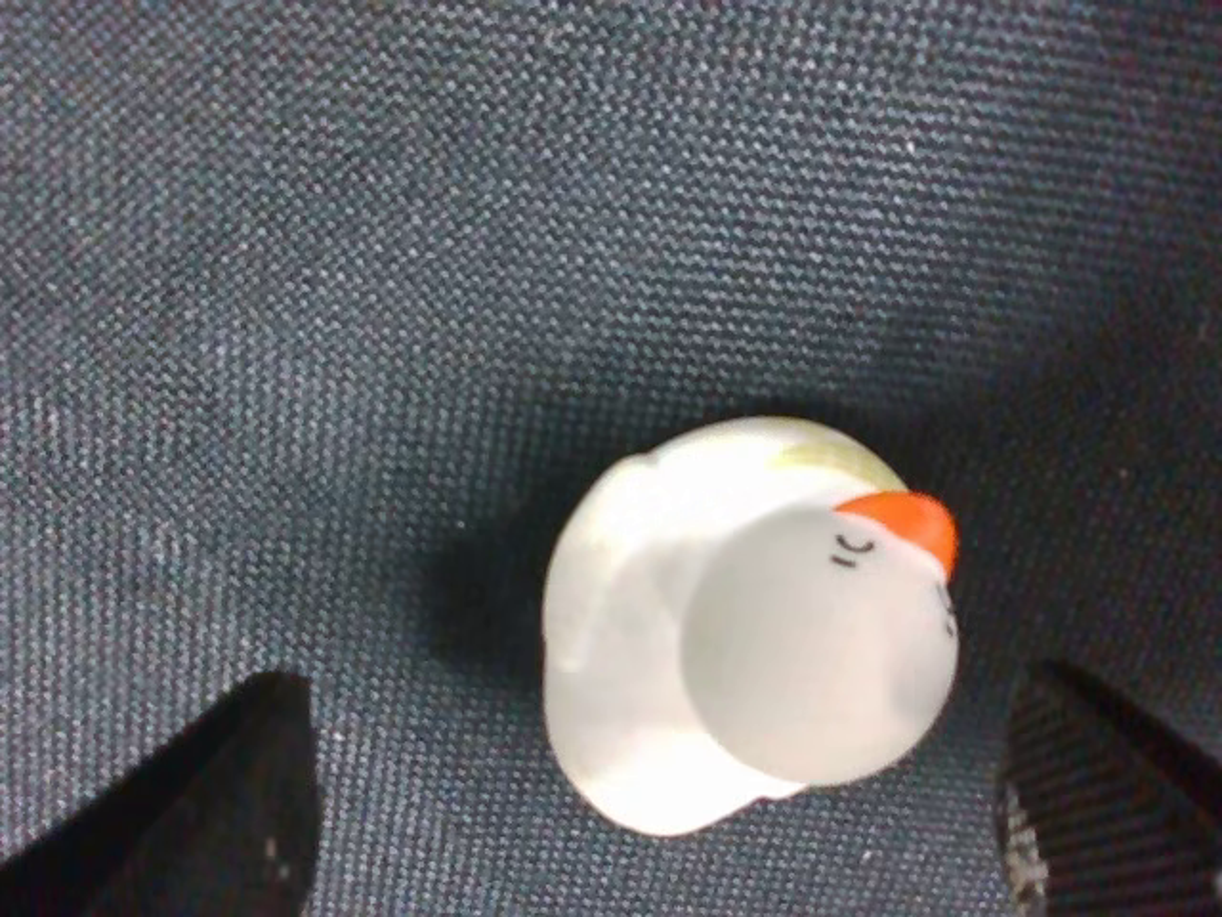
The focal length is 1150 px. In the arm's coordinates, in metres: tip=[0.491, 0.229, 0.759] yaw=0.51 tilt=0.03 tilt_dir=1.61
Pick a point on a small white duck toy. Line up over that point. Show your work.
Small white duck toy: pixel (745, 640)
Going straight down, the gripper lands at: (653, 743)
Error right in the picture ~ 0.009 m
Error up in the picture ~ 0.016 m
Picture right, in the arm's axes = (cos(yaw), sin(yaw)) = (cos(0.51), sin(0.51)) = (0.873, 0.488)
Picture up, in the arm's axes = (-sin(yaw), cos(yaw)) = (-0.488, 0.873)
Move = error right * picture right + error up * picture up = 0.009 * (0.873, 0.488) + 0.016 * (-0.488, 0.873) = (0.000, 0.018) m
New position = tip + move = (0.491, 0.229) + (0.000, 0.018) = (0.491, 0.247) m
Length of the move = sqrt(0.000**2 + 0.018**2) = 0.018 m
Lined up already (within 0.02 m)? 0.018 < 0.02, so yes
